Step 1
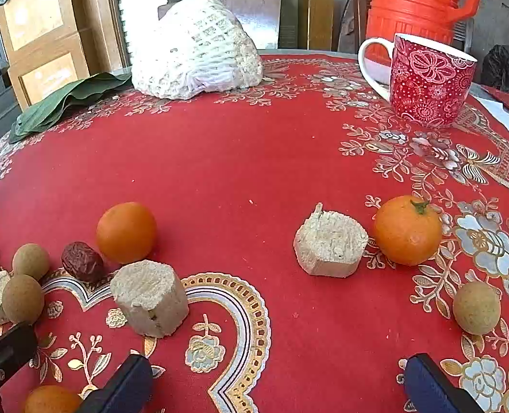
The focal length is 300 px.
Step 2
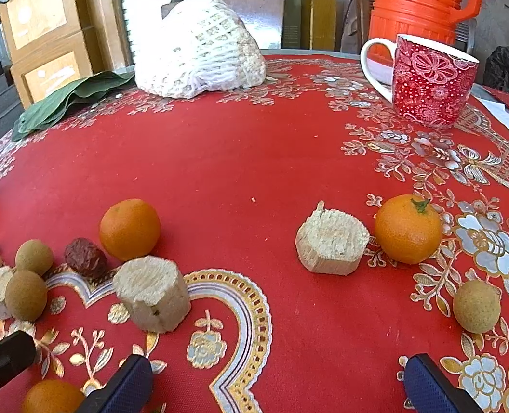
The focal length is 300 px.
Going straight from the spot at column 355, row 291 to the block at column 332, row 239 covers 2.6 cm.
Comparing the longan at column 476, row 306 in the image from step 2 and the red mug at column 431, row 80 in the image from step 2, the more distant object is the red mug.
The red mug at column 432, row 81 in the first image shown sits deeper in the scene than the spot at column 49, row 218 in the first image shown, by 3.1 cm.
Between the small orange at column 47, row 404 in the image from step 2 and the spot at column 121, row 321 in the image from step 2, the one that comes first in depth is the small orange at column 47, row 404 in the image from step 2.
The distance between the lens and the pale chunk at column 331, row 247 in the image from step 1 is 12.6 cm.
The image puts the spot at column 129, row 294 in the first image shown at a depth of 11.0 cm.
